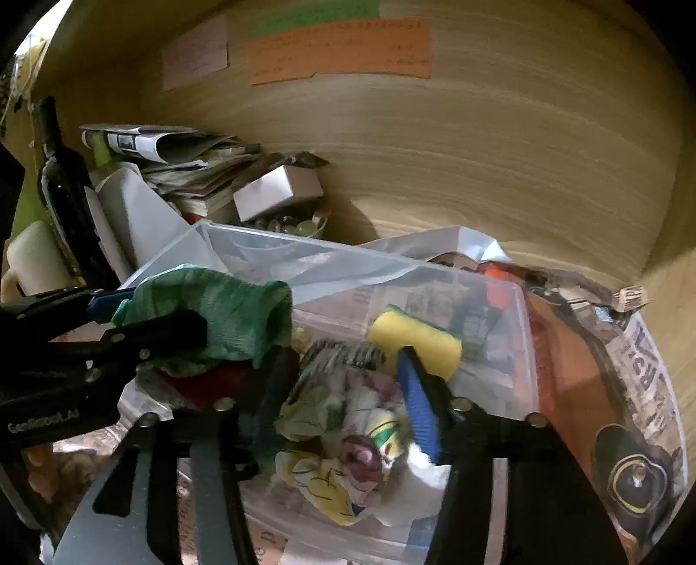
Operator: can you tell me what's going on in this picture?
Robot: a black gripper is holding a green cloth over a clear plastic tub with crumpled cloths and a yellow item inside, with papers and a dark bottle around it.
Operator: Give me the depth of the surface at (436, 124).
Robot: 21.1 centimeters
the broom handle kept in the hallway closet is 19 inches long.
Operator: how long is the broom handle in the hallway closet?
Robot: the broom handle is 19 inches long.
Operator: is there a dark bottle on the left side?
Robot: yes, there is
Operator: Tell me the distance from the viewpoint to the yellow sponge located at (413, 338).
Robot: 16.4 centimeters
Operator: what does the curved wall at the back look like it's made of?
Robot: wood, or something wood-look
